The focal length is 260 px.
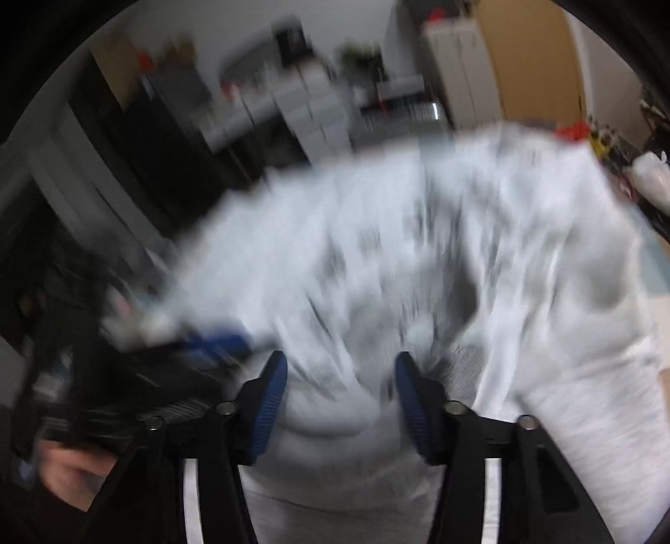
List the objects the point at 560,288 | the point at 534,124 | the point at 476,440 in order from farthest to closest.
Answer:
the point at 534,124 > the point at 560,288 > the point at 476,440

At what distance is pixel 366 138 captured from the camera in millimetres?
977

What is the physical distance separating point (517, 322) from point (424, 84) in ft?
3.474

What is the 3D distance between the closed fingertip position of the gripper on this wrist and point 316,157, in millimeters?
1444

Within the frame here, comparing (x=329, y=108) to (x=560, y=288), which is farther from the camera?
(x=329, y=108)

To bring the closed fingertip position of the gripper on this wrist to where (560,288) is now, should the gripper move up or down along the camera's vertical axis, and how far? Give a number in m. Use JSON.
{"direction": "up", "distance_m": 0.036}

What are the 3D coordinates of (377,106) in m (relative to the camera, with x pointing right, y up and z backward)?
(0.145, 0.769, -0.887)

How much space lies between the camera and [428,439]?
6.5 centimetres

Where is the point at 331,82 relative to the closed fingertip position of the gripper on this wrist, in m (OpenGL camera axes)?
(-0.063, 1.085, -0.869)

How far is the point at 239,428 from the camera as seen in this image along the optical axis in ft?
0.226

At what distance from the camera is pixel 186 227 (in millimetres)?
1918

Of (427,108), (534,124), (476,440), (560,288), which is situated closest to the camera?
(476,440)

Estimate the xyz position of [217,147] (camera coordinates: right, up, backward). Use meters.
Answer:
(-0.839, 0.947, -1.387)

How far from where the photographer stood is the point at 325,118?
1.130 m

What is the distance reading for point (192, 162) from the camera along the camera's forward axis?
1364mm

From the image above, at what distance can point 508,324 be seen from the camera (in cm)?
12.9

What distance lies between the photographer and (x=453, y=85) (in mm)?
804

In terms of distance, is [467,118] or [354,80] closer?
[467,118]

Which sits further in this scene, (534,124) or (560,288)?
(534,124)

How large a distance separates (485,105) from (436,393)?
131.5cm

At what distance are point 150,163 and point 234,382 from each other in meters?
2.100

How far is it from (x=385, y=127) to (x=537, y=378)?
3.576 ft

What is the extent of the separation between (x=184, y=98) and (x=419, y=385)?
1.978 meters

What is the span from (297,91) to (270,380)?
4.656 feet

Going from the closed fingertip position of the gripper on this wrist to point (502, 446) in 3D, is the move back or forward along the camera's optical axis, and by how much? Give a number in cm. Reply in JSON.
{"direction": "back", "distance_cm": 7.1}

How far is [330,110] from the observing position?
1.089m

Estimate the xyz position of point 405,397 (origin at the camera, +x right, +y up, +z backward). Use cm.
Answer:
(2.5, -4.4, -9.5)
